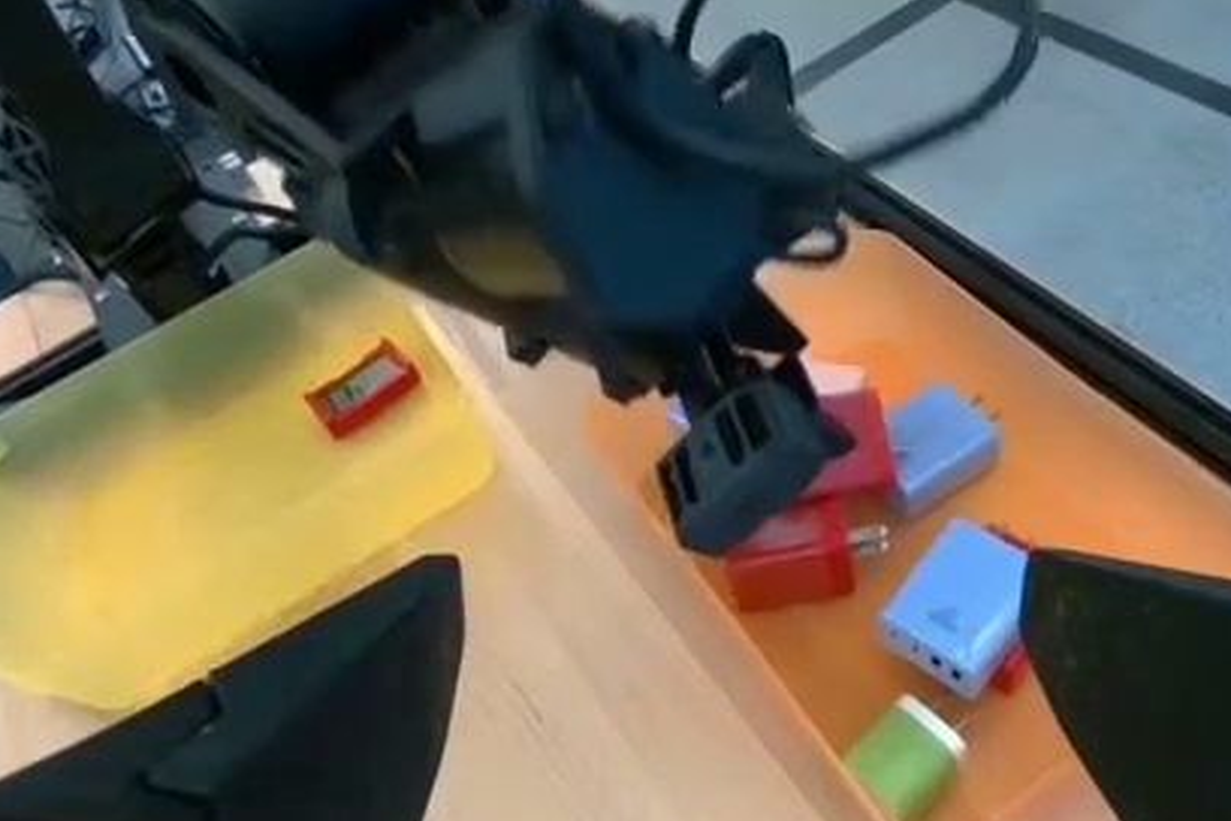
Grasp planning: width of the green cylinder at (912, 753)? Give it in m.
0.042 m

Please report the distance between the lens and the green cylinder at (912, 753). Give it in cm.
37.3 cm

